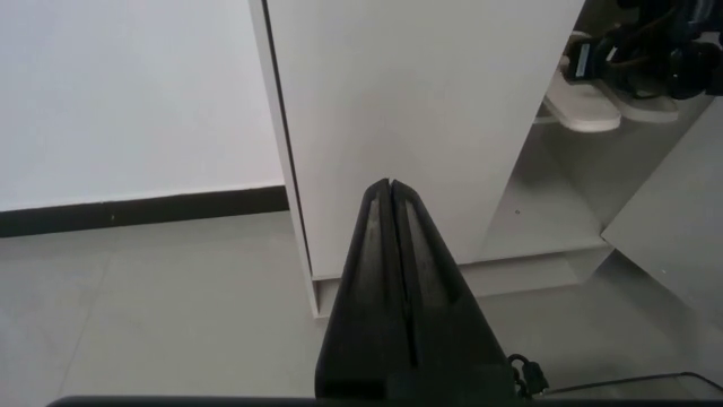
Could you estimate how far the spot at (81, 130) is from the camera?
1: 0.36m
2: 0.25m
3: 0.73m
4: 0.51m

4

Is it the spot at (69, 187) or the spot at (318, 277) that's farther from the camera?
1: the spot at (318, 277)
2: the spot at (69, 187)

2

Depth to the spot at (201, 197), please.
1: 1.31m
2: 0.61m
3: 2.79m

2

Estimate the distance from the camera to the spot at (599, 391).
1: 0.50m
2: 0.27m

1

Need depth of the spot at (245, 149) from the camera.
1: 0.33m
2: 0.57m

2

